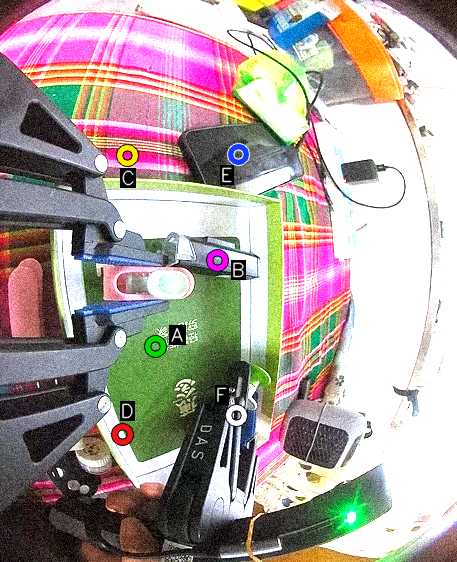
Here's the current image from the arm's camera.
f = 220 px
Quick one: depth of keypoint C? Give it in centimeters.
approximately 12 cm

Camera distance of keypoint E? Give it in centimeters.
approximately 17 cm

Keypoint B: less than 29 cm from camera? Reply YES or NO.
YES

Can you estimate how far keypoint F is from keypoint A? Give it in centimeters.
approximately 7 cm

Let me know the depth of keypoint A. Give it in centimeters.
approximately 14 cm

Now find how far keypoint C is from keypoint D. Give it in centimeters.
approximately 20 cm

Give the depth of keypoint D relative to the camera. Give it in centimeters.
approximately 12 cm

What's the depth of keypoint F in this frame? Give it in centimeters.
approximately 11 cm

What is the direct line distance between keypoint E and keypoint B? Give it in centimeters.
approximately 11 cm

